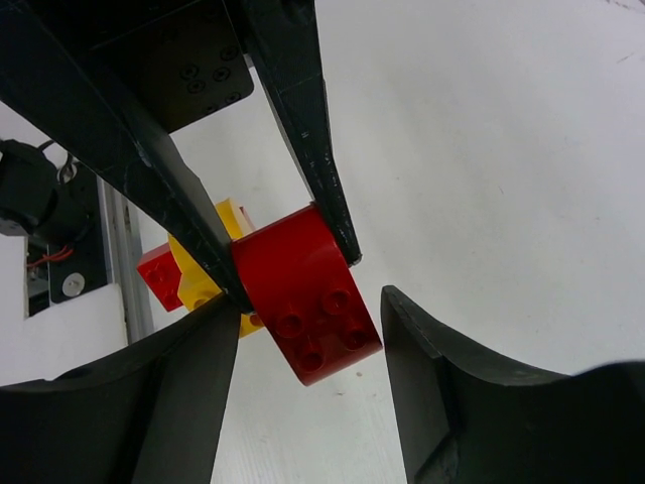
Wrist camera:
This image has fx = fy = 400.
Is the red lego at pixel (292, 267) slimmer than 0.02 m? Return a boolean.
False
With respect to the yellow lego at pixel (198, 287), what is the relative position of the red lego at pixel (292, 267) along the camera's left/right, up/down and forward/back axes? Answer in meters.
Right: 0.041 m, up: 0.010 m, back: 0.036 m
